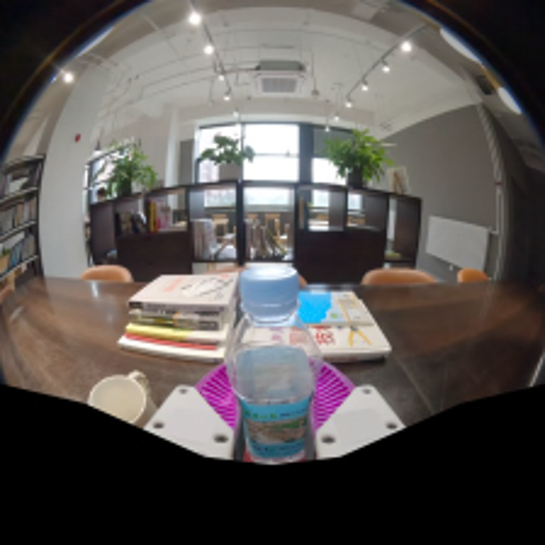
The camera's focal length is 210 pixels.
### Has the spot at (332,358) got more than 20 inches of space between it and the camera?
no

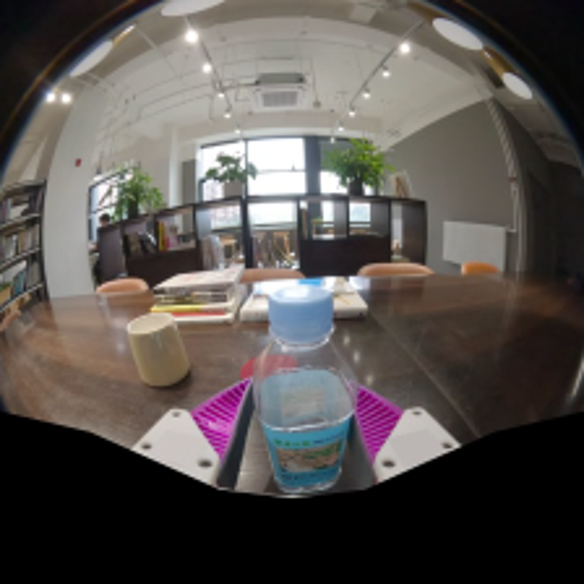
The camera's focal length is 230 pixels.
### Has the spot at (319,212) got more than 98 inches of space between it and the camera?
yes

